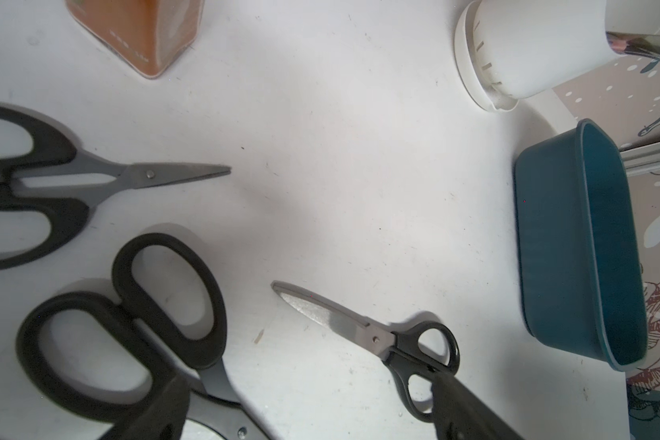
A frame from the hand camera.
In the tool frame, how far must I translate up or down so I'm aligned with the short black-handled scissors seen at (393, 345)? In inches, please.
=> 2.6 inches down
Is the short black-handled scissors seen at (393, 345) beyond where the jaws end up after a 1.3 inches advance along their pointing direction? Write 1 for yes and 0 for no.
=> 1
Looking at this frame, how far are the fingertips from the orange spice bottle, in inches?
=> 5.7 inches
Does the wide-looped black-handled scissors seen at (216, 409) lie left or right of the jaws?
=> left
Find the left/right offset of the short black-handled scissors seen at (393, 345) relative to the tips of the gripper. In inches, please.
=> 2.3 inches right
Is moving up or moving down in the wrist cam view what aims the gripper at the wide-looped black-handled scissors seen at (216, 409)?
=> down
